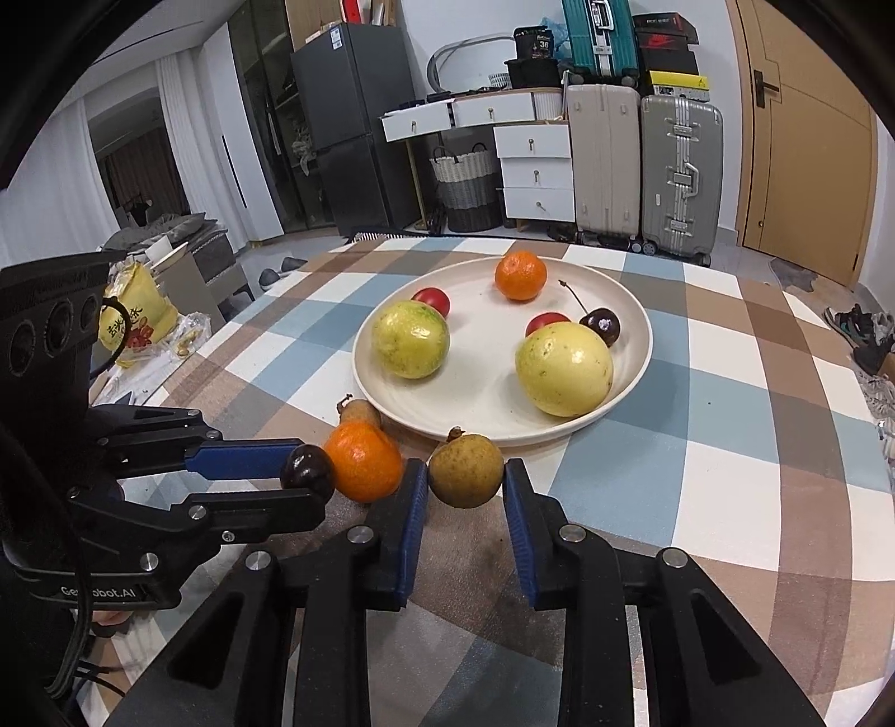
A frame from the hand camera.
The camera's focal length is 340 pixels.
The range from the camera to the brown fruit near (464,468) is 4.5 in.
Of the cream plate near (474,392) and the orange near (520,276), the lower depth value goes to the cream plate.
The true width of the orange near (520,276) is 1.5 in.
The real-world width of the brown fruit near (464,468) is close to 1.0 in.
